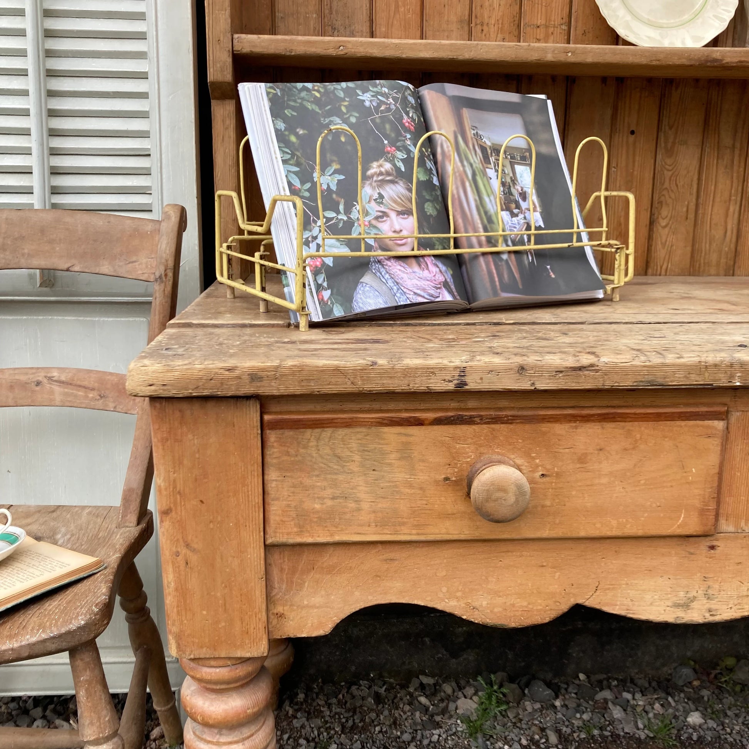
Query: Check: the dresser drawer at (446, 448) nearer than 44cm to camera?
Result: No
